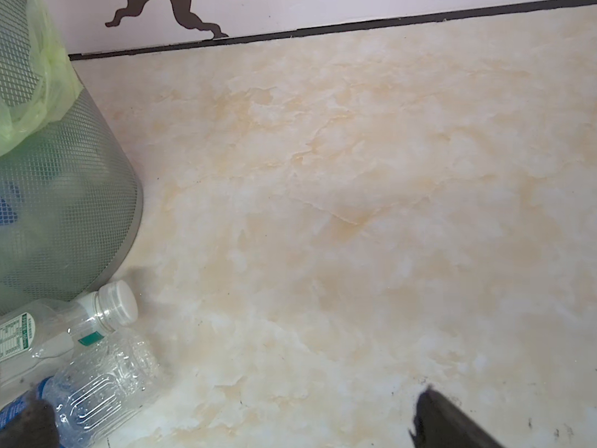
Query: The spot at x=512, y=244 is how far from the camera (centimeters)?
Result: 35.2 cm
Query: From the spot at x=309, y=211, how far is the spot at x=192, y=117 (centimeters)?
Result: 19.9 cm
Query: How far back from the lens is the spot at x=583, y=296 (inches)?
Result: 13.0 in
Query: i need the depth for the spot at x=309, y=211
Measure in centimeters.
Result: 37.9 cm
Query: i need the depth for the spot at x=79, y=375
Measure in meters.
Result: 0.267 m
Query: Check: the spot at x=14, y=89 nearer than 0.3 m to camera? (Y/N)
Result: Y
